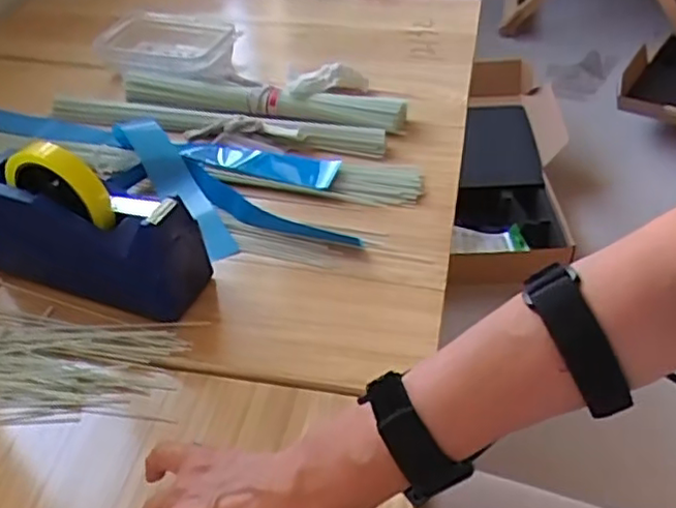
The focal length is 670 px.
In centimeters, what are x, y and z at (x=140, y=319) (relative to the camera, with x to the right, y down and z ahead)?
(-16.8, 5.5, 56.0)

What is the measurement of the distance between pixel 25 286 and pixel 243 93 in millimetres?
345

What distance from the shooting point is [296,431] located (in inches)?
19.72

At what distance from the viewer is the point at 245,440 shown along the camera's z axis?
1.642 feet

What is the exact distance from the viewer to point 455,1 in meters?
1.010

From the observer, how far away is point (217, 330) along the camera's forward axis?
0.549m

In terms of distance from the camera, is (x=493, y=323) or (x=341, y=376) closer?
(x=493, y=323)

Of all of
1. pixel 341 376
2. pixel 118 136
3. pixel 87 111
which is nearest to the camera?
pixel 341 376

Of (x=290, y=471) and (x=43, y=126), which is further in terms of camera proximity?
(x=43, y=126)

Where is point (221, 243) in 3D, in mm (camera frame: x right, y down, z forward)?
(-110, -10, 628)

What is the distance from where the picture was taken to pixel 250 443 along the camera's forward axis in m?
0.499

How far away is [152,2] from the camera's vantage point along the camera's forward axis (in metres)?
1.183

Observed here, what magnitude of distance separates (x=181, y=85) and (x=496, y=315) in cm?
60.6

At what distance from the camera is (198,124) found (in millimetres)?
773

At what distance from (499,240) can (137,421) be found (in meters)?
1.016

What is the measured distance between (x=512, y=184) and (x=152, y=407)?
1.044 metres

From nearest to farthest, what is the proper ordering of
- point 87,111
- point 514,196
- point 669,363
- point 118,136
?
point 669,363
point 118,136
point 87,111
point 514,196

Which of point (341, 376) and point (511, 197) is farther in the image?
point (511, 197)

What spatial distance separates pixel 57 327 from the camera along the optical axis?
0.553m

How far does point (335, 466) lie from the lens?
0.342m

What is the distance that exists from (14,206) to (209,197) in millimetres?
184

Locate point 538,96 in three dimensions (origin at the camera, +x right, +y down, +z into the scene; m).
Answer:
(0.449, -0.353, 1.508)

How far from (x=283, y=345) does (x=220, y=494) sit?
0.594 ft
